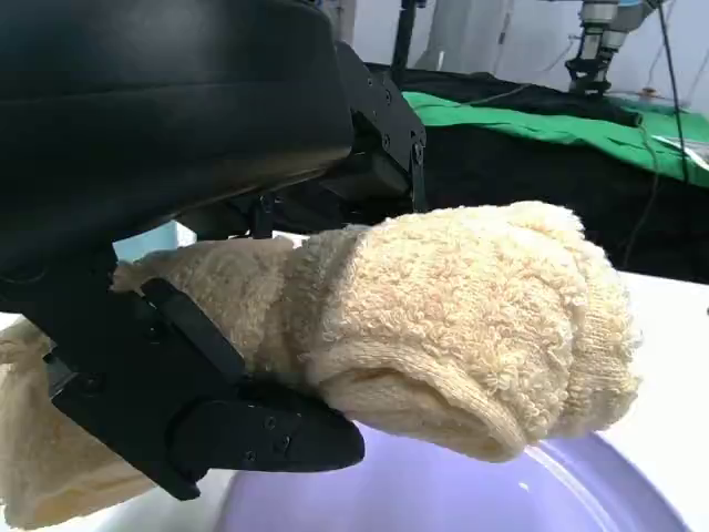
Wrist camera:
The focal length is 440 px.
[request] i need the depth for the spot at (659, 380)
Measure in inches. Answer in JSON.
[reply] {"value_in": 12.1}
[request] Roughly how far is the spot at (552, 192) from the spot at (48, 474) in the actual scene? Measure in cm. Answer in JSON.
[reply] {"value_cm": 74.4}
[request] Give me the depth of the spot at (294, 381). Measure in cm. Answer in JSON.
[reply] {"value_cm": 9.7}
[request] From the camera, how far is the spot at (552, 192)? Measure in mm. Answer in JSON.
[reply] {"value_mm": 710}
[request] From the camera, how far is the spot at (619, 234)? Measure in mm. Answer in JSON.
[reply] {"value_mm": 706}
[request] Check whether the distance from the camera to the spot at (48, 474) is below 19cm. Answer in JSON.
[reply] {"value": true}
